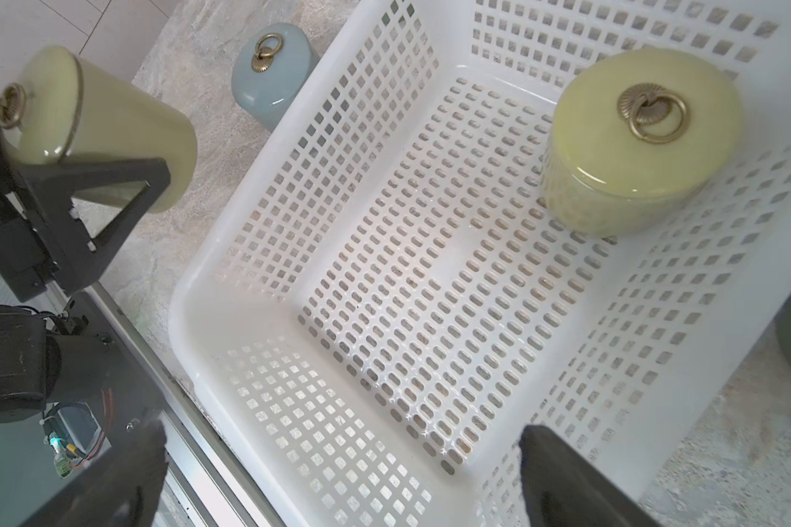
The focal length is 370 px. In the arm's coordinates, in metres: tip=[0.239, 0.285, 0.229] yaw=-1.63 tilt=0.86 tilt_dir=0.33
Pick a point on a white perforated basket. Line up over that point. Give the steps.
White perforated basket: pixel (394, 317)
Where the gripper would land: (457, 382)
Offset right in the picture: about -0.049 m
Offset up in the picture: about 0.047 m
Picture right, in the arm's axes = (cos(yaw), sin(yaw)) = (cos(-1.63), sin(-1.63)) = (-0.059, -0.998)
Picture up, in the arm's axes = (-sin(yaw), cos(yaw)) = (0.998, -0.059)
Move = offset right * picture right + offset up * picture up = -0.049 * (-0.059, -0.998) + 0.047 * (0.998, -0.059) = (0.050, 0.046) m
New position = tip + move = (0.239, 0.285) + (0.050, 0.046) = (0.289, 0.331) m
Length of the move = sqrt(0.050^2 + 0.046^2) = 0.068 m
Already lined up (within 0.02 m)? 0.068 >= 0.02, so no
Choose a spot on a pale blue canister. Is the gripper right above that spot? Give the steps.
Pale blue canister: pixel (277, 61)
Where the gripper would land: (457, 382)
Offset right in the picture: about -0.115 m
Offset up in the picture: about 0.240 m
Picture right, in the arm's axes = (cos(yaw), sin(yaw)) = (cos(-1.63), sin(-1.63)) = (-0.059, -0.998)
Picture up, in the arm's axes = (-sin(yaw), cos(yaw)) = (0.998, -0.059)
Move = offset right * picture right + offset up * picture up = -0.115 * (-0.059, -0.998) + 0.240 * (0.998, -0.059) = (0.246, 0.101) m
New position = tip + move = (0.239, 0.285) + (0.246, 0.101) = (0.485, 0.386) m
Length of the move = sqrt(0.246^2 + 0.101^2) = 0.266 m
Lined up (within 0.02 m)? 0.266 >= 0.02, so no
